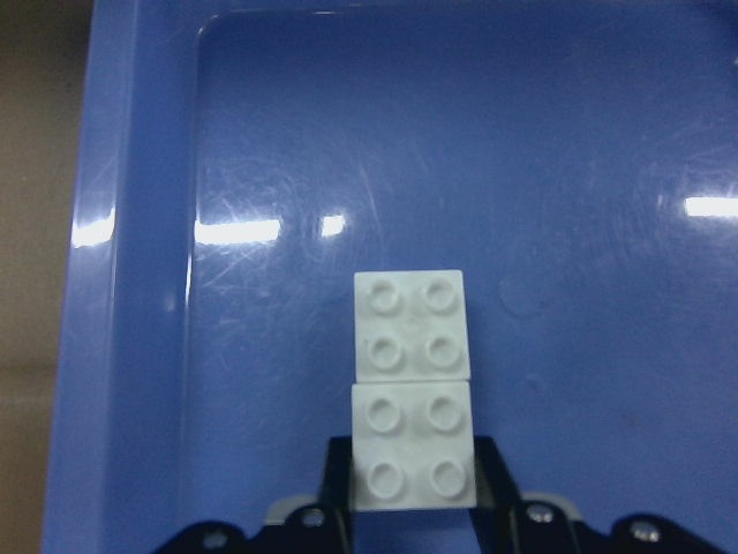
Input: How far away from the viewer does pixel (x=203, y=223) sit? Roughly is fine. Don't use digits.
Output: Eighteen centimetres.
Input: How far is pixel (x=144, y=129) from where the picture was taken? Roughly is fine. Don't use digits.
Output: Seventeen centimetres.
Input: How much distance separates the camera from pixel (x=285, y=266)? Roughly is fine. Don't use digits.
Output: Eighteen centimetres.
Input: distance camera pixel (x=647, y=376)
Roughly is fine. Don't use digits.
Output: Seventeen centimetres.
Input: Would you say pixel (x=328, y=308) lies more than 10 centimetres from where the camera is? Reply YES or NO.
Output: YES.
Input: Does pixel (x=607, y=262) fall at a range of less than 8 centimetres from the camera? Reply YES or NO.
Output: NO.
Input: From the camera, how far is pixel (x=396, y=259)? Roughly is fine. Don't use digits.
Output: Eighteen centimetres.
